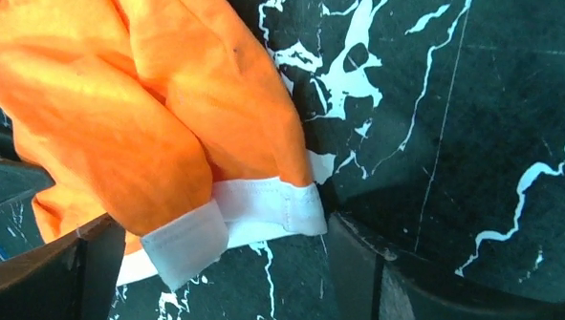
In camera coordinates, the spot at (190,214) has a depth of 15.2 centimetres.
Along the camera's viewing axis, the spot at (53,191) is 22.9 centimetres out.
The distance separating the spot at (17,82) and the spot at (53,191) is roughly 9.0 centimetres.
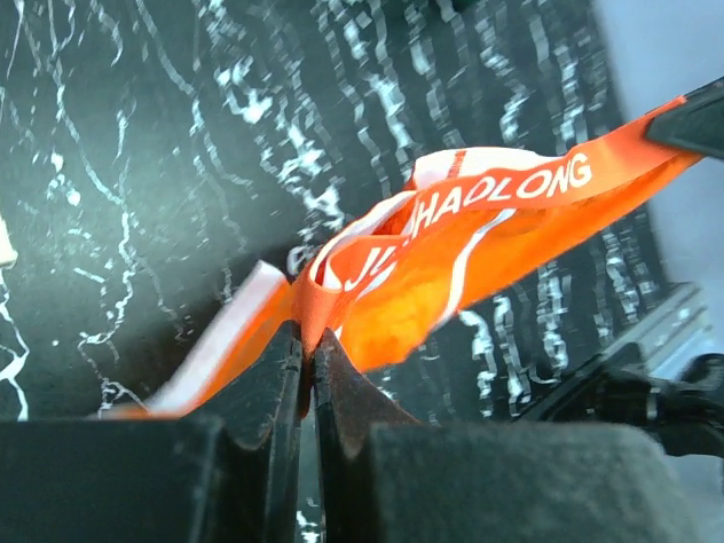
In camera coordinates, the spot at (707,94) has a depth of 27.3 centimetres.
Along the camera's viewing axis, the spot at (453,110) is 47.0 centimetres out.
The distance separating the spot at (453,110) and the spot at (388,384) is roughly 25.8 centimetres.
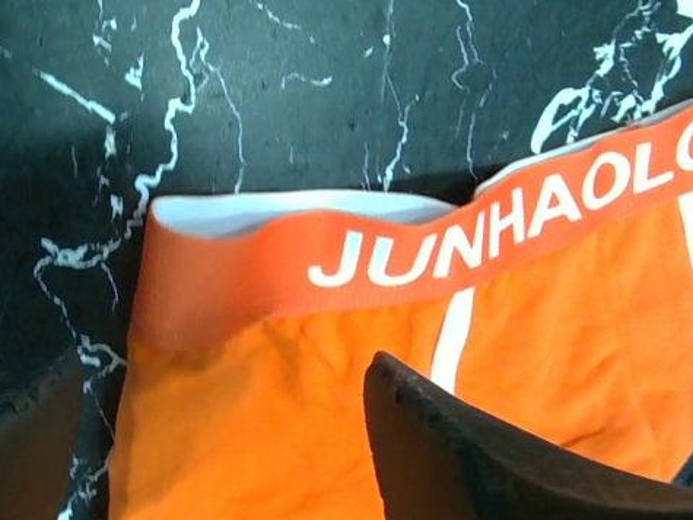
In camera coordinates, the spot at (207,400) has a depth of 16.9 centimetres.
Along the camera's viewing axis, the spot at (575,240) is 21.5 centimetres out.
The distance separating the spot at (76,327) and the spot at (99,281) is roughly 1.4 centimetres.
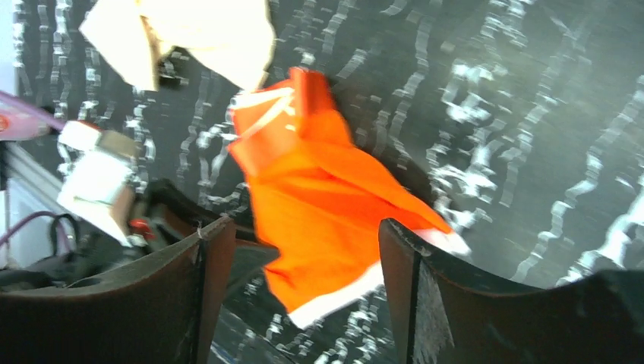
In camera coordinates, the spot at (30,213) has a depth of 55.4 centimetres.
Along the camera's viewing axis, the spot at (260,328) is 38.3 centimetres out.
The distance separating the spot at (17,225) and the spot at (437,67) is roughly 71.8 centimetres.
